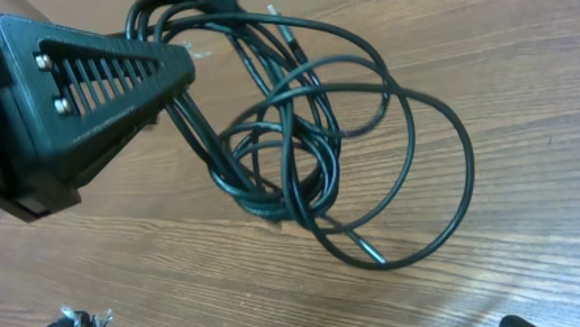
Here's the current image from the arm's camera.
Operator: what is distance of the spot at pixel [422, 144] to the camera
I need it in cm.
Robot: Roughly 43.9 centimeters.
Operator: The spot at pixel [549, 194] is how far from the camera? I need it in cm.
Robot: It's 34.4 centimeters away.
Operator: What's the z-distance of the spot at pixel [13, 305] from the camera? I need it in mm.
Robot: It's roughly 680 millimeters from the lens.
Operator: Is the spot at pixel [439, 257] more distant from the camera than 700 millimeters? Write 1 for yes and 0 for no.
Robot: 0
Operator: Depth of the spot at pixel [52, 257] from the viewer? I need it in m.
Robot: It's about 0.698 meters away.
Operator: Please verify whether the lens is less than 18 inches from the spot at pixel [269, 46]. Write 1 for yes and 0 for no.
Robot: 1
